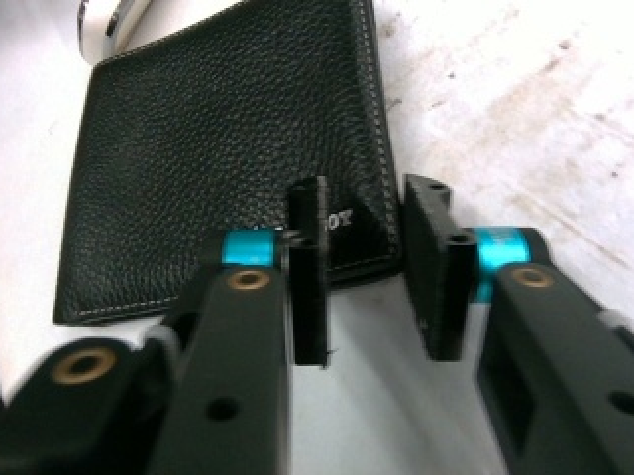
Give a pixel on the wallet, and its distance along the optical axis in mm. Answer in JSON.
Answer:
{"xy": [216, 149], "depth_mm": 130}

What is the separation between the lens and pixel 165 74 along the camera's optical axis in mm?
159

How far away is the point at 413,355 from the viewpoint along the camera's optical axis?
0.335 feet

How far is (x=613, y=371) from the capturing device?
51 millimetres

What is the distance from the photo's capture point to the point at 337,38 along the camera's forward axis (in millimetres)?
121

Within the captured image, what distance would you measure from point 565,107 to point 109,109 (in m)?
0.16

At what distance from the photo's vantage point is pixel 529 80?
0.12 meters

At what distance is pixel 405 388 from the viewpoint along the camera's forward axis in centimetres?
10.0

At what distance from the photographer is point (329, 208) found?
104 mm

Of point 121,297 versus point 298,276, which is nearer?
point 298,276

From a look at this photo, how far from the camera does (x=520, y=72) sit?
0.388ft

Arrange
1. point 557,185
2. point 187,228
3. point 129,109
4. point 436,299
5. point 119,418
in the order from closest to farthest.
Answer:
point 119,418 → point 436,299 → point 557,185 → point 187,228 → point 129,109

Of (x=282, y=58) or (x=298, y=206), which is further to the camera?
(x=282, y=58)

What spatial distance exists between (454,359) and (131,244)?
0.10 metres

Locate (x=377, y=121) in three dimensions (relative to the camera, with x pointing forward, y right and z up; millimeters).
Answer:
(107, 15, 29)

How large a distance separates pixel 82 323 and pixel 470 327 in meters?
0.12

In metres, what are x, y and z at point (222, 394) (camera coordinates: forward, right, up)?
(0.049, -0.011, -0.018)

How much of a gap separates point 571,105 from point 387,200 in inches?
2.22
